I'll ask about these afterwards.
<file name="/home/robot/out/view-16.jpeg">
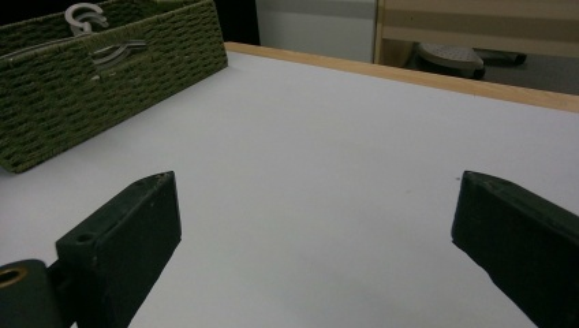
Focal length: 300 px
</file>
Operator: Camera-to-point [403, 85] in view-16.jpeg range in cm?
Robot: 44.1cm.
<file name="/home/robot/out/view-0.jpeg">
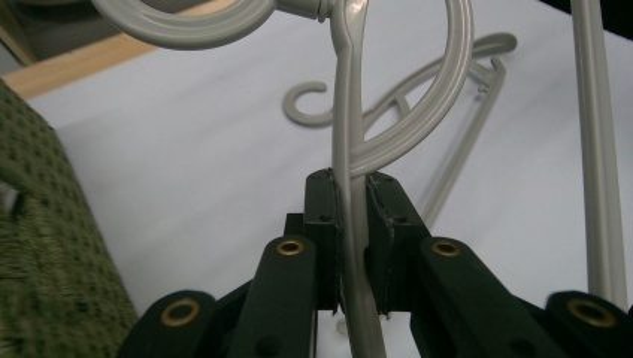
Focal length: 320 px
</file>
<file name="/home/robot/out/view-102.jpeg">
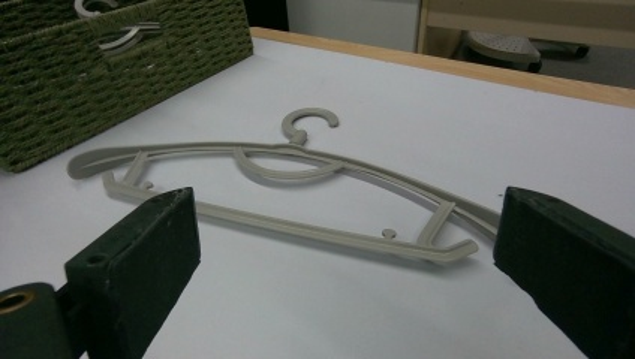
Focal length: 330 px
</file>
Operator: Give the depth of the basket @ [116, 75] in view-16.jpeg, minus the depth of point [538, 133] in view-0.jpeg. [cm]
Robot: 9.3cm.
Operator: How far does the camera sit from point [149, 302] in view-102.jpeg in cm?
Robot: 6.8cm.
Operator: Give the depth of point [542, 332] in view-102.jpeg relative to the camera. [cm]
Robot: 18.6cm.
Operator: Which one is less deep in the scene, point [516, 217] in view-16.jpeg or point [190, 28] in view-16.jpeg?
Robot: Point [516, 217] in view-16.jpeg.
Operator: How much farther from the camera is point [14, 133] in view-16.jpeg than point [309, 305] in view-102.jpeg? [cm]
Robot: 13.5cm.
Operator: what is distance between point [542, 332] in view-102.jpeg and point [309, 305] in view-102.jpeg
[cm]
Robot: 13.8cm.
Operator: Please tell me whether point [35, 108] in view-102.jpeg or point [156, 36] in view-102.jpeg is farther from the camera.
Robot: Point [156, 36] in view-102.jpeg.
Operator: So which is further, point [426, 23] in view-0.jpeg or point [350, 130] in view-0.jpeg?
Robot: Point [426, 23] in view-0.jpeg.
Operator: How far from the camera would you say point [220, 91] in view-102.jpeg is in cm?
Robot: 45.7cm.
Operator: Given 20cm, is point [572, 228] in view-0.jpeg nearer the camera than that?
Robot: No.
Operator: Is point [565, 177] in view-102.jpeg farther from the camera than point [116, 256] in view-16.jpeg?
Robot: Yes.
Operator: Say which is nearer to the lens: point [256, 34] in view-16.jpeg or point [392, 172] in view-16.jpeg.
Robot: Point [392, 172] in view-16.jpeg.
